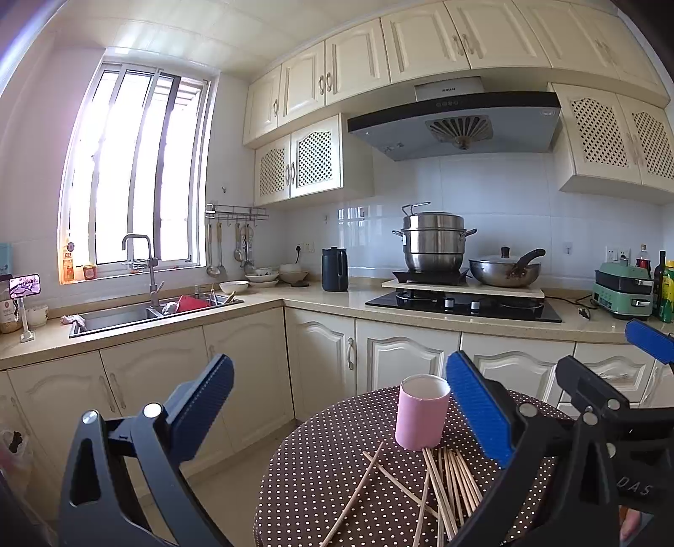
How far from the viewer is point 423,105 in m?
0.762

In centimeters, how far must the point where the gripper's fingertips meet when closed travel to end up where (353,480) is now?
29.5

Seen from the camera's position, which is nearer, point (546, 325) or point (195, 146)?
point (546, 325)

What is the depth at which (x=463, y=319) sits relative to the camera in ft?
2.461

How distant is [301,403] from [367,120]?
1.378m

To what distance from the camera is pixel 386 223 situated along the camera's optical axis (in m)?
1.480

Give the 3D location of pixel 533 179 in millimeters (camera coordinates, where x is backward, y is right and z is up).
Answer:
(-936, 959, 501)

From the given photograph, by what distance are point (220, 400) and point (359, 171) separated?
1426 mm

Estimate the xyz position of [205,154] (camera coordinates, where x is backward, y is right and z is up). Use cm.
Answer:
(-133.8, -84.5, 80.6)

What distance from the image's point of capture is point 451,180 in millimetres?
1206

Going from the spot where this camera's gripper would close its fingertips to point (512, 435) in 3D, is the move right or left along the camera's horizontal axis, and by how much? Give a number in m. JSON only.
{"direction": "right", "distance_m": 0.053}

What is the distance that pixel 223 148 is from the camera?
56.01 inches

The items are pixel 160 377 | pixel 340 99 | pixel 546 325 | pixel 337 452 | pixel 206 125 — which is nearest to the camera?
pixel 337 452

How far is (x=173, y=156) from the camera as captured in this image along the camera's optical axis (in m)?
1.244

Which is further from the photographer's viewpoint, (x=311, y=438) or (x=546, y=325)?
(x=546, y=325)

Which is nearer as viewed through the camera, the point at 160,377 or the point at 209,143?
the point at 160,377

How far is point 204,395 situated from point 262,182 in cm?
174.7

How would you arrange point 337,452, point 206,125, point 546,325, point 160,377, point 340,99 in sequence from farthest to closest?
1. point 206,125
2. point 340,99
3. point 160,377
4. point 546,325
5. point 337,452

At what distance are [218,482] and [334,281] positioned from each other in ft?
3.818

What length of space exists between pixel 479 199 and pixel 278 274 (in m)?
1.278

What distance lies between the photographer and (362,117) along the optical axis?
917 mm

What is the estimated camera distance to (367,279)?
1.567 meters

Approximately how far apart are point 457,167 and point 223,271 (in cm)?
148.6

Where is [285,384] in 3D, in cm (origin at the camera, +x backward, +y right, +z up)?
(-123.8, -27.3, -52.9)

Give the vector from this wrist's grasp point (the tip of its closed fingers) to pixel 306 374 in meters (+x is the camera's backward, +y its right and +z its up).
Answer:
(-1.059, -0.157, -0.411)

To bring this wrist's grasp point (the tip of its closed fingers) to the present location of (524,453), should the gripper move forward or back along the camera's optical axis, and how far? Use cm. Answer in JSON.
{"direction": "back", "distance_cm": 8.7}

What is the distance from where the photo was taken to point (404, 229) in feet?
3.428
